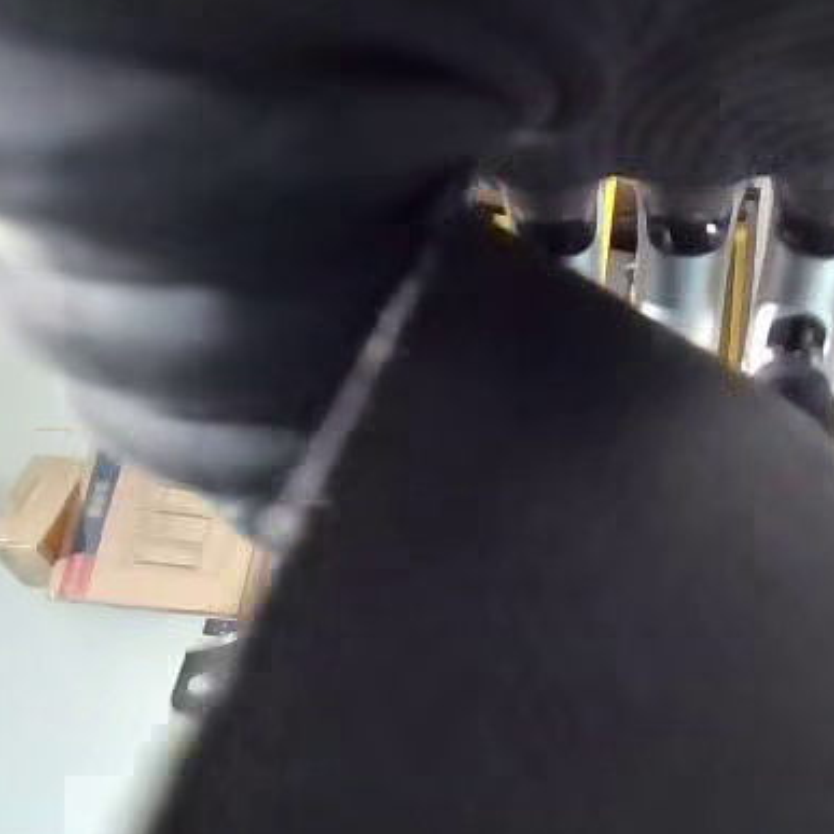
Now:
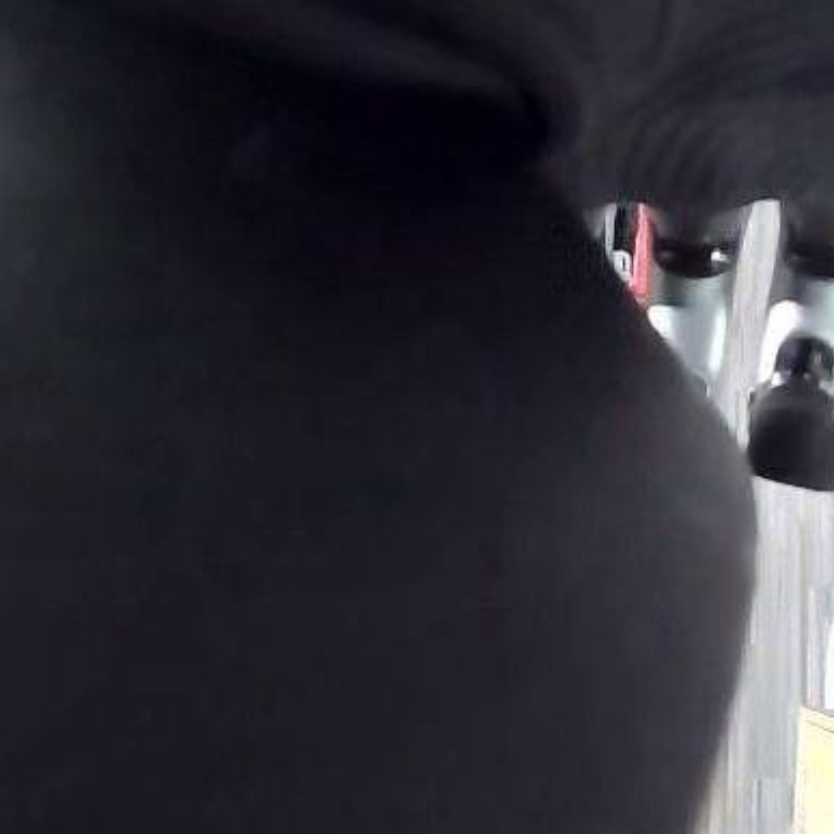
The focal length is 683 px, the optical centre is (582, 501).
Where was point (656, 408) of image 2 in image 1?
moved
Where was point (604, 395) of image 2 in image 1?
moved
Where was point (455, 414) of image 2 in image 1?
moved
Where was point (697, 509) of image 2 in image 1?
moved
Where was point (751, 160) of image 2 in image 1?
on the gripper
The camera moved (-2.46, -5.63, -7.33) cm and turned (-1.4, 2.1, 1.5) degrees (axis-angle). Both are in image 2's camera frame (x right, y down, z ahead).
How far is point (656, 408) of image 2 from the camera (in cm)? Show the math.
In image 1: it moved, so can't triangulate
Depth by eye ~ 7.0 cm
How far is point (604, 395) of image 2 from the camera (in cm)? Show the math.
In image 1: it moved, so can't triangulate
Depth by eye ~ 6.7 cm
